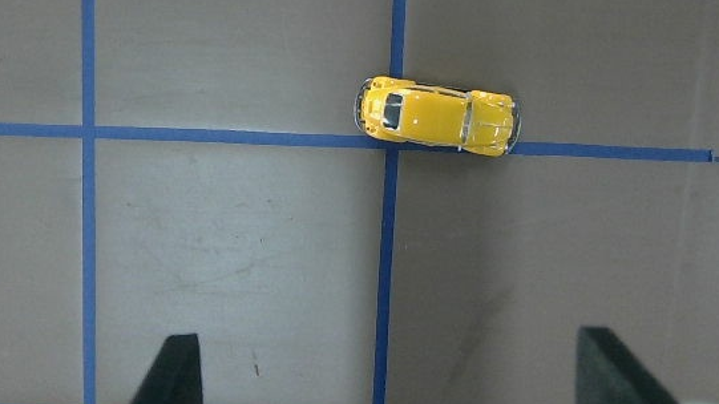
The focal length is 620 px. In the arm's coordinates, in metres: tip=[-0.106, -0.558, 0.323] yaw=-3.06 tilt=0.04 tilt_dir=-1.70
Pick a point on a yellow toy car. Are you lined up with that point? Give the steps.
Yellow toy car: pixel (396, 109)
Going straight down, the gripper lands at: (352, 166)
Gap right in the image ≈ 0.033 m
Gap up in the image ≈ 0.046 m
Image right, in the arm's axes = (cos(yaw), sin(yaw)) = (cos(-3.06), sin(-3.06)) = (-0.997, -0.082)
Image up, in the arm's axes = (-sin(yaw), cos(yaw)) = (0.082, -0.997)
Move = gap right × image right + gap up × image up = 0.033 × (-0.997, -0.082) + 0.046 × (0.082, -0.997) = (-0.029, -0.049) m
New position = tip + move = (-0.106, -0.558) + (-0.029, -0.049) = (-0.135, -0.607) m
Length of the move = √((-0.029)² + (-0.049)²) = 0.057 m
Lined up (within 0.02 m)? 0.057 ≥ 0.02, so no
